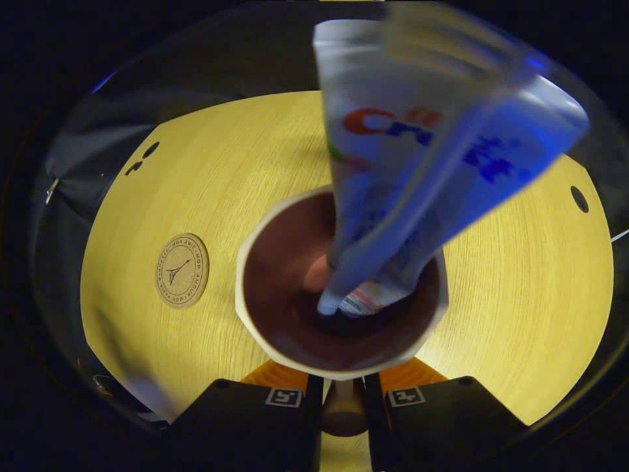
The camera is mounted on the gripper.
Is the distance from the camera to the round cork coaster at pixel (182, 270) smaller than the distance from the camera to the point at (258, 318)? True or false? false
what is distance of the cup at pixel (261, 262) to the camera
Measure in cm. The cup at pixel (261, 262) sits about 8.6 centimeters away.
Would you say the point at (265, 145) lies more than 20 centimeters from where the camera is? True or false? true
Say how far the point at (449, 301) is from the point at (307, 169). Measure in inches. Roughly 7.8 inches in a straight line.
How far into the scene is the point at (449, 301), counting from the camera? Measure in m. Estimated at 0.140 meters.
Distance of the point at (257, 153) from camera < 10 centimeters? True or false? false
